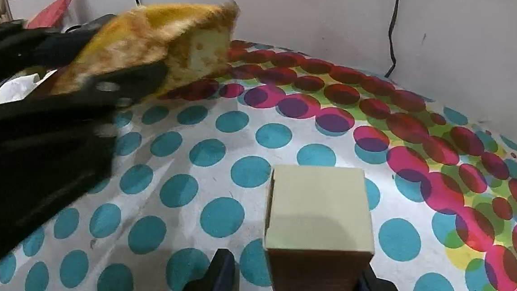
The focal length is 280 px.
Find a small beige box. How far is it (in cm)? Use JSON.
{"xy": [319, 222], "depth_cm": 7.1}
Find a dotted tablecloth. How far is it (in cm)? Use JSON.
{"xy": [199, 173], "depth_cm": 16.4}
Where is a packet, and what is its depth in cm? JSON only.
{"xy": [181, 42], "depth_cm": 11.9}
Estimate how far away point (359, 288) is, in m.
0.093
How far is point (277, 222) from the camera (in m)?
0.071
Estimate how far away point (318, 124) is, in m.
0.191
